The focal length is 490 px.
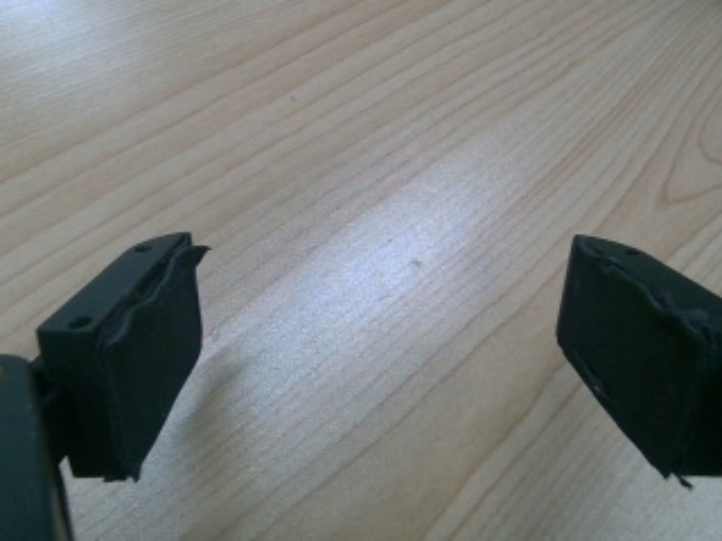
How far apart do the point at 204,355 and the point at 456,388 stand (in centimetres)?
6.2

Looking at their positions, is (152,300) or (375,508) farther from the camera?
(375,508)

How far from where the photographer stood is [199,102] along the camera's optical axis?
0.520ft

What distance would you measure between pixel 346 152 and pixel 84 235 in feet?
0.260

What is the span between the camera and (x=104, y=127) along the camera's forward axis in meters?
0.150

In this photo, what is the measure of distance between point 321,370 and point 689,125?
15.7cm

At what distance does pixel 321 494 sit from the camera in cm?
10.6

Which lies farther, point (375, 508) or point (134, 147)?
point (134, 147)

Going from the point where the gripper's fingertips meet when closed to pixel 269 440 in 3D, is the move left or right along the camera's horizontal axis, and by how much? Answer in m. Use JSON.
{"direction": "left", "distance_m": 0.028}

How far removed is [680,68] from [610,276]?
15.2cm

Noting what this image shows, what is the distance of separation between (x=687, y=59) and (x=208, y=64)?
0.598ft

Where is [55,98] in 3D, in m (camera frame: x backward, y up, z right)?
(-0.154, 0.055, -0.098)

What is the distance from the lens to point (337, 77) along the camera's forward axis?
0.170 m

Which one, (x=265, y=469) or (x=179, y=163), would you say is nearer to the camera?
(x=265, y=469)

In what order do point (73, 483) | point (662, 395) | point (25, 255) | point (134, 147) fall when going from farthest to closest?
point (134, 147) > point (25, 255) > point (73, 483) > point (662, 395)

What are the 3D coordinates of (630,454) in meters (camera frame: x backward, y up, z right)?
(-0.116, -0.043, 0.063)

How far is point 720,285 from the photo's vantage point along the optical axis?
0.142 meters

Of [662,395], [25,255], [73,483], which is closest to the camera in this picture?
[662,395]

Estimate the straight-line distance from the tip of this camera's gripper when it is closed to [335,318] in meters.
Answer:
0.023

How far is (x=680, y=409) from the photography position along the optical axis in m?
0.073

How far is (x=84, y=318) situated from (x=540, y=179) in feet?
0.439

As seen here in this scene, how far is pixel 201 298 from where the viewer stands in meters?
0.126

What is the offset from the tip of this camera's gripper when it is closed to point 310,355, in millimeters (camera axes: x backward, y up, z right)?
(-9, -19, -20)

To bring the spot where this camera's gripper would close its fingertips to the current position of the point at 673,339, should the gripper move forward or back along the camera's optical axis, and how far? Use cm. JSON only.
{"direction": "back", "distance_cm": 3.8}

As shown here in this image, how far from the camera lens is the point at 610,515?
0.358 ft

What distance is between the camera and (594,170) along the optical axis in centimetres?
16.0

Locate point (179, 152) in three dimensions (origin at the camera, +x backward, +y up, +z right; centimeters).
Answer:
(-14.8, 3.6, -5.6)
